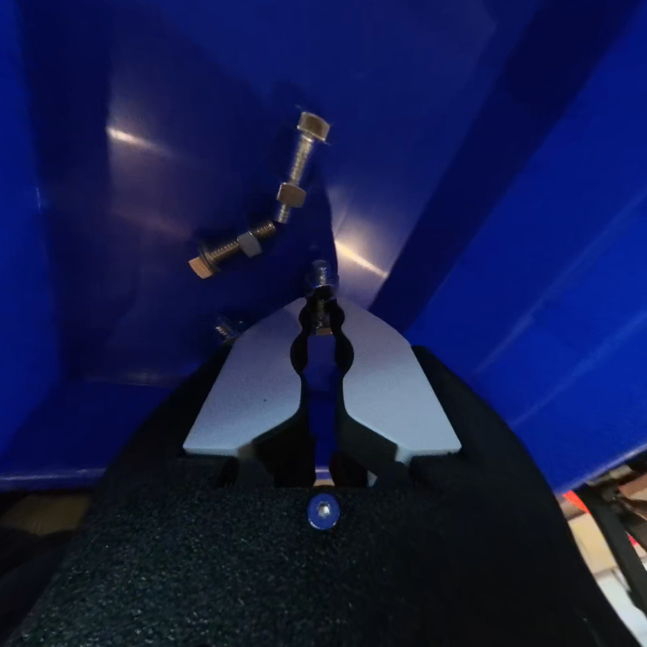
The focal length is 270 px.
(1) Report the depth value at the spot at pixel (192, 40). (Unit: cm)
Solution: approx. 8.4cm
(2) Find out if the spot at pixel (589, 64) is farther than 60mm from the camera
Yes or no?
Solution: yes
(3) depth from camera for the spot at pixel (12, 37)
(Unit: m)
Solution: approx. 0.076m
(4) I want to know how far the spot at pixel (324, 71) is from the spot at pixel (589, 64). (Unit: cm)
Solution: approx. 10.8cm
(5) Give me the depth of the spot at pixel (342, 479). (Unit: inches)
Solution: approx. 5.5in
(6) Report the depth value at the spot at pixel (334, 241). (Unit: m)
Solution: approx. 0.133m
